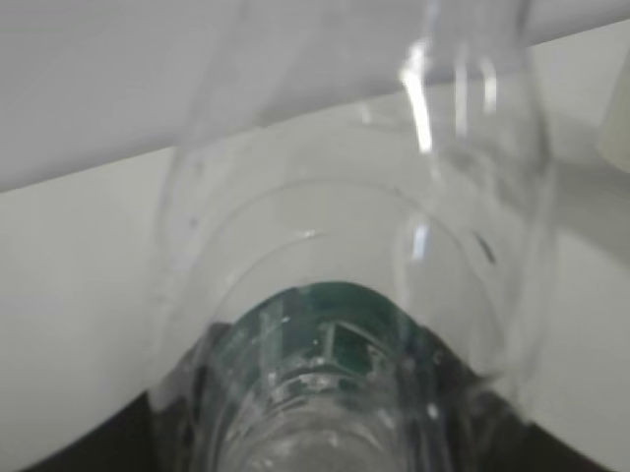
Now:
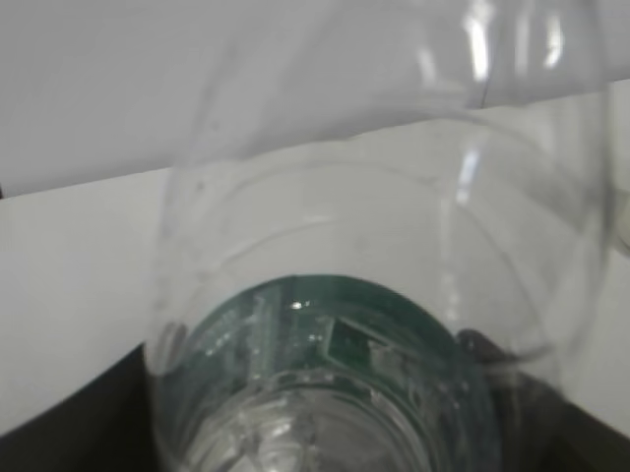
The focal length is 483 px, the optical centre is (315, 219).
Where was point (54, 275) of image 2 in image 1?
[51, 282]
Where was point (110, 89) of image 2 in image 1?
[86, 96]
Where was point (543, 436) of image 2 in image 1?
on the gripper
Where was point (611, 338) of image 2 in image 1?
[553, 312]
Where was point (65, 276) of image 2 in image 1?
[61, 283]
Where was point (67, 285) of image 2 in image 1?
[64, 291]
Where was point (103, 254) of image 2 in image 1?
[94, 258]
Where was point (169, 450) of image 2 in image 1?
on the gripper
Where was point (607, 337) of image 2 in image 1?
[550, 312]
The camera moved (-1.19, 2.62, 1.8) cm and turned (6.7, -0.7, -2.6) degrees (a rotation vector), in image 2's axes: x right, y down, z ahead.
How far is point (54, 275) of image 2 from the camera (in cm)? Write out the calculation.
In image 1: (51, 282)
Lens distortion: small
With the camera's turn undone = (51, 282) rotated by (-6.7, 0.7, 2.6) degrees = (49, 328)
Shift in y = 328 - 275 = 53 px
Pixels from centre = 328 - 219 = 109 px
Depth = (focal length × move down - pixels from centre × move ahead) / shift = (483 × 2.62 - 109 × 1.8) / 53 = (1265.46 - 196.2) / 53 = 1069.26 / 53 = 20.2 cm
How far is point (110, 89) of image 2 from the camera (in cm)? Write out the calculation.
In image 1: (86, 96)
Lens distortion: small
With the camera's turn undone = (86, 96) rotated by (-6.7, 0.7, 2.6) degrees = (103, 145)
Shift in y = 145 - 89 = 56 px
Pixels from centre = 145 - 219 = -74 px
Depth = (focal length × move down - pixels from centre × move ahead) / shift = (483 × 2.62 - (-74) × 1.8) / 56 = (1265.46 - (-133.2)) / 56 = 1398.66 / 56 = 25.0 cm
